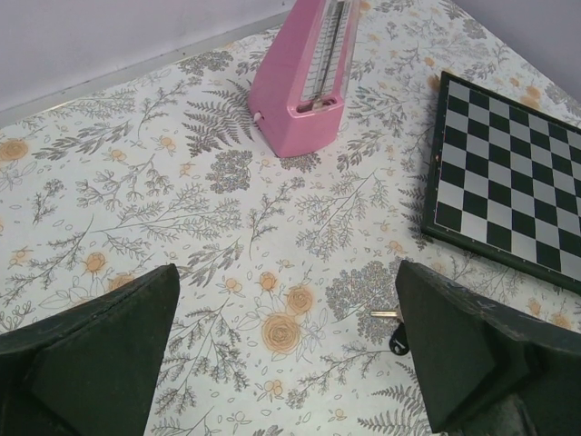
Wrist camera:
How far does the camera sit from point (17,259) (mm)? Roughly 370 millimeters.
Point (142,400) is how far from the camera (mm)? Close to 115 millimeters.
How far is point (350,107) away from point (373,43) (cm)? Around 17.0 centimeters.
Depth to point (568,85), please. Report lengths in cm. About 73.8 centimeters from the camera.
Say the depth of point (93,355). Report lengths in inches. It's roughly 3.4 inches from the lens.
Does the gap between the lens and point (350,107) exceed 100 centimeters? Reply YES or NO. NO.
